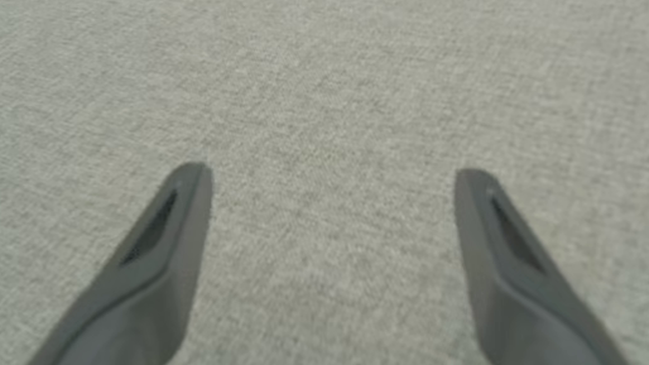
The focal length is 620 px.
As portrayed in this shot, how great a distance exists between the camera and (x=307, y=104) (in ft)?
0.557

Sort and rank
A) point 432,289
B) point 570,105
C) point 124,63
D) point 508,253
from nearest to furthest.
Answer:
point 508,253 < point 432,289 < point 570,105 < point 124,63

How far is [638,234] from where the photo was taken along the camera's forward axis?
0.390ft

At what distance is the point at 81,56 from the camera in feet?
0.720

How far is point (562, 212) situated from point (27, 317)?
0.114m

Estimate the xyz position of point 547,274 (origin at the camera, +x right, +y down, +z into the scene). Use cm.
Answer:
(3.0, 1.2, 8.3)

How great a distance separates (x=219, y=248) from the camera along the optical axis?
13.6 centimetres

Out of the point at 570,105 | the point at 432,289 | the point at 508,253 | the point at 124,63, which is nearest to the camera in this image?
the point at 508,253

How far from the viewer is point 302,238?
13.4 centimetres

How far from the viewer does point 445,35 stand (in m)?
0.185

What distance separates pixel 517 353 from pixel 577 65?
10.8cm

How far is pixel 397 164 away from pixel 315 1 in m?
0.097

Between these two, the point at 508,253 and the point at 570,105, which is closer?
the point at 508,253

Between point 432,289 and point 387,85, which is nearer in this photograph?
point 432,289

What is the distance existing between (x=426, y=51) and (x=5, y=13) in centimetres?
19.3

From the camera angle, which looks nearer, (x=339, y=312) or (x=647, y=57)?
(x=339, y=312)

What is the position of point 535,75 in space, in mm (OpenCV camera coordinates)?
(56, -29, 162)

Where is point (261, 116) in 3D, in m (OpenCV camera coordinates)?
(-0.017, -0.018, 0.170)

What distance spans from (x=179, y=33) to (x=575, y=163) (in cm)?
14.3

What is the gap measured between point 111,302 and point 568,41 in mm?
145

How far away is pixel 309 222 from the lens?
0.137 m

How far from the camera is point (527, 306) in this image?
78 millimetres

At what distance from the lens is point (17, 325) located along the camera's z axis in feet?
0.431
